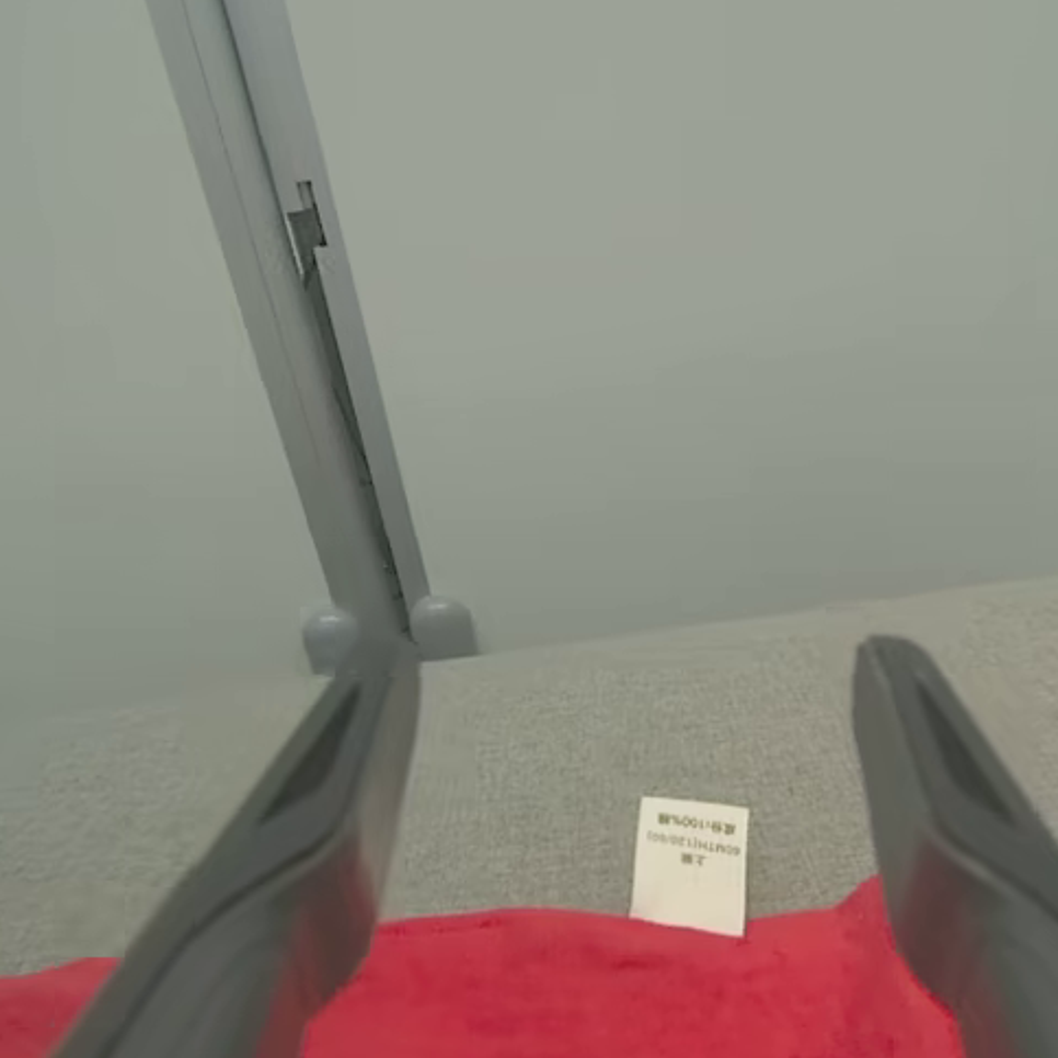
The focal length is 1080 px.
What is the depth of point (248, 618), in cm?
69.8
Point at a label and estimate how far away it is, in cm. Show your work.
Position in the image: (688, 831)
Edges: (636, 862), (746, 870)
Span in the image = √((746 - 636)² + (870 - 862)²) = 110 px
Physical span ≈ 2.5 cm
Depth = focal length × physical span / span in the image = 1080 × 2.5 / 110 = 24.5 cm
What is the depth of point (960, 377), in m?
0.629
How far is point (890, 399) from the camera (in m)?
0.636
